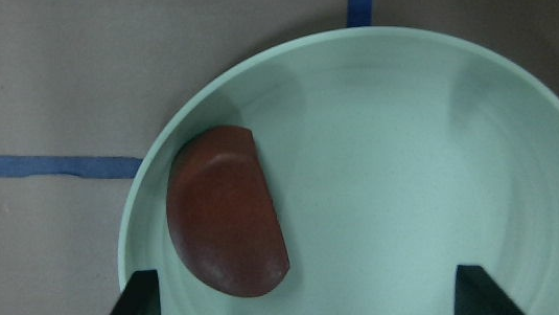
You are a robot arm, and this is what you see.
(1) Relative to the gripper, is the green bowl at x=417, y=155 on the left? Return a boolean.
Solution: False
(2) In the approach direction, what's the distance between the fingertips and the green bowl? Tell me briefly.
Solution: Still 4.9 centimetres.
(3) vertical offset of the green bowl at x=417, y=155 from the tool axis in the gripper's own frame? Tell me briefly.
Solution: Go 3.2 centimetres up.
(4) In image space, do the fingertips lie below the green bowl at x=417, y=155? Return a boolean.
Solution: True.
